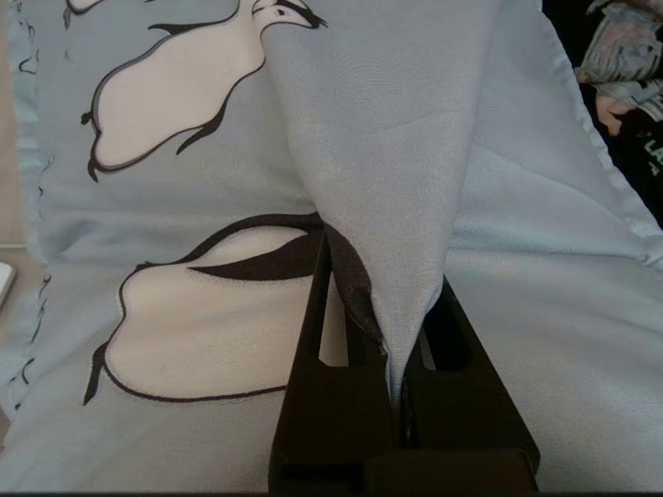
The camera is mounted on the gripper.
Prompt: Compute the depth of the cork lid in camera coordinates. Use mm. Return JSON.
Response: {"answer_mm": null}

Prompt: Where in the image do you see the black floral-printed garment, and how far from the camera (in mm)? Return JSON.
Response: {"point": [658, 125], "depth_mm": 441}

Prompt: In this picture, how far from the camera is the spot at <15, 287>? Use mm. Return JSON.
Response: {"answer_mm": 401}

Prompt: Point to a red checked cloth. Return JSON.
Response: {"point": null}

Prompt: Depth estimate for the spot at <576, 3>, please. Use mm. Return JSON.
Response: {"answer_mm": 444}

